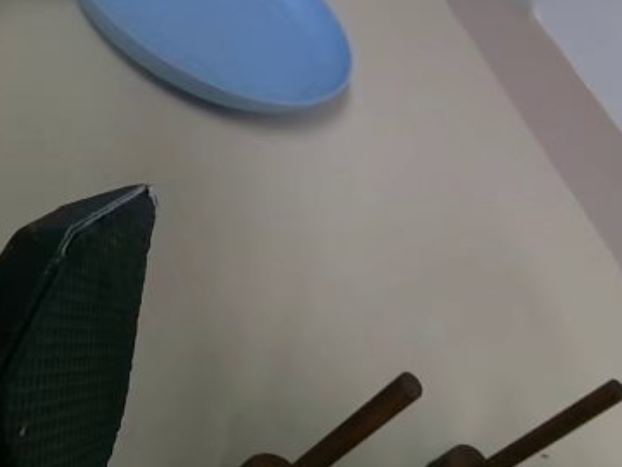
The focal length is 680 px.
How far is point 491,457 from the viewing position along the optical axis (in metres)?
0.28

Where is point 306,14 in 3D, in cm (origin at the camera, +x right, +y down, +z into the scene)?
(-0.3, -15.5, 47.2)

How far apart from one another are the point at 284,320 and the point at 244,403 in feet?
0.15

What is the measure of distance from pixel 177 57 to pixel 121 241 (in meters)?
0.30

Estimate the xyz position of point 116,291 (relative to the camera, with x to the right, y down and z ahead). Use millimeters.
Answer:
(-25, 7, 89)

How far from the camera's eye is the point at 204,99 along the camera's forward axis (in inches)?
14.64

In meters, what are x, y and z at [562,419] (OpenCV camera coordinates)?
(0.099, 0.073, 0.274)

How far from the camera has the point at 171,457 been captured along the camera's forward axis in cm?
24.5

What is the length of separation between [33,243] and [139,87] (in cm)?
29.3

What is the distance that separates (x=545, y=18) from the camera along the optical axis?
2.558ft

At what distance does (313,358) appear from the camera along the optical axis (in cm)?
30.0

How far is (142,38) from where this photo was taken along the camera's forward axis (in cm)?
36.1

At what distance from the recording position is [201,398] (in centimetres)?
26.2

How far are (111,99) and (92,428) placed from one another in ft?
0.93

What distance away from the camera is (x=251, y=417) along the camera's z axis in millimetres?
268

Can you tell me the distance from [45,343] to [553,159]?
557 millimetres

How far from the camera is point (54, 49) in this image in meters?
0.34

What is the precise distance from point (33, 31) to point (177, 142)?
0.303ft
